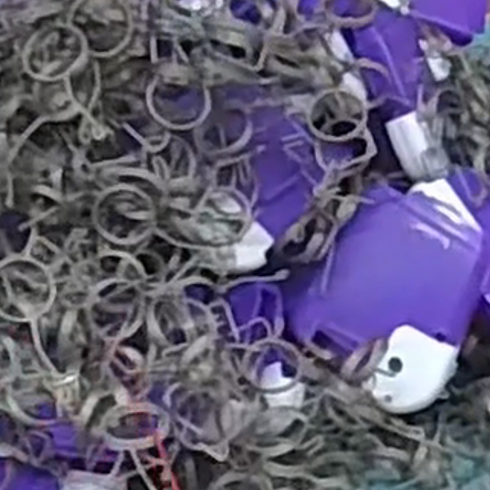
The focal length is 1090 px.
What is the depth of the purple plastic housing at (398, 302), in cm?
34.5
